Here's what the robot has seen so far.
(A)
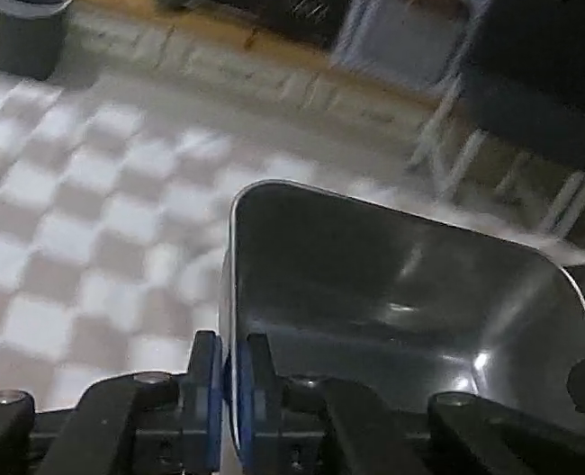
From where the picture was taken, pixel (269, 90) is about 213 centimetres away.
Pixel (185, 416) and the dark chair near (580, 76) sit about 216 centimetres from each other.
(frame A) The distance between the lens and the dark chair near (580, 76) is 197 centimetres.
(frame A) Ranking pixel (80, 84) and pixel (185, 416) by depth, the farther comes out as pixel (80, 84).
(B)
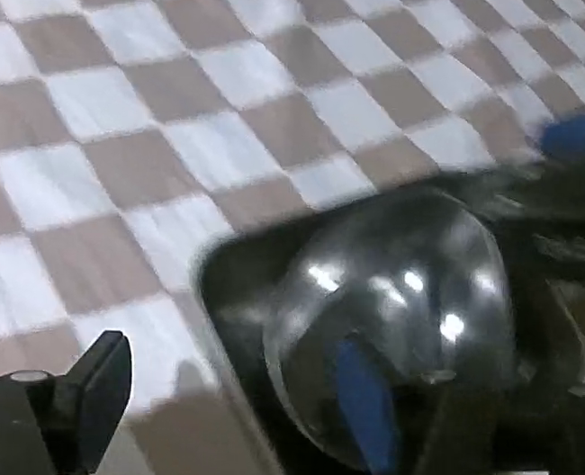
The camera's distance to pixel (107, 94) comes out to 29 centimetres.
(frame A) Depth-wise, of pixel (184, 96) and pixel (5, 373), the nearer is pixel (5, 373).
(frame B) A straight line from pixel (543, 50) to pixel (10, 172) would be 35 centimetres long.
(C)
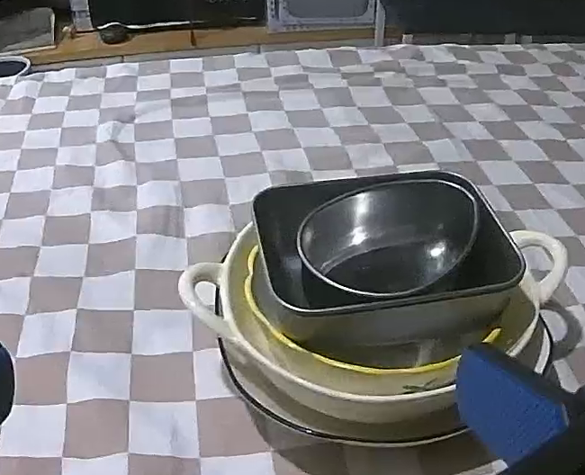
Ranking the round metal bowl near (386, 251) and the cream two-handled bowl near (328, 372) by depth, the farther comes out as the round metal bowl.
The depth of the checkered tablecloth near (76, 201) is 55 centimetres.
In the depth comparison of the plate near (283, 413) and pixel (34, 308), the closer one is the plate near (283, 413).
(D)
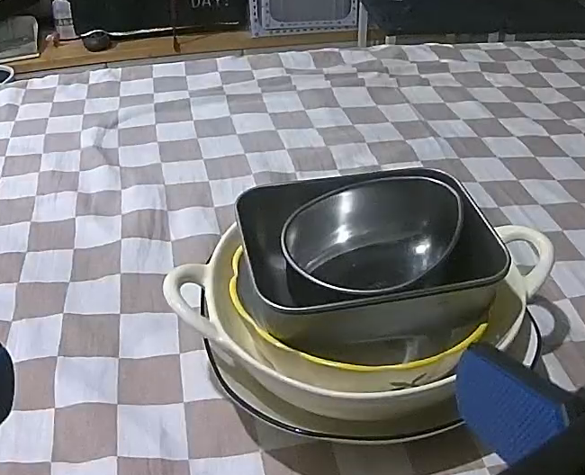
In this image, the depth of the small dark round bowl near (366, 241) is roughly 40 centimetres.
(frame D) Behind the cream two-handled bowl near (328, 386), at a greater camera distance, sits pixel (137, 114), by 36 centimetres.
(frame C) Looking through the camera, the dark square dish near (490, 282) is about 35 centimetres away.
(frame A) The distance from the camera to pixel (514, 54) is 195 centimetres.
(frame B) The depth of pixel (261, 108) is 32 centimetres.
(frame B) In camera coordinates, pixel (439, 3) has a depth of 42 centimetres.
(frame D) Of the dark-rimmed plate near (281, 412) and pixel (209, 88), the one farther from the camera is pixel (209, 88).
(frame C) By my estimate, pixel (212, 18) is 227 centimetres from the camera.
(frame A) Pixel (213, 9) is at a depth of 205 centimetres.
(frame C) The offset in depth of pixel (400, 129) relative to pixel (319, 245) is 28 centimetres.
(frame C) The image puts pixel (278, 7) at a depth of 224 centimetres.
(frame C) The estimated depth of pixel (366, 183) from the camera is 39 centimetres.
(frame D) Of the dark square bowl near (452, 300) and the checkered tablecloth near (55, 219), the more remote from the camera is the checkered tablecloth.
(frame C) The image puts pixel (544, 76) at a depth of 77 centimetres.
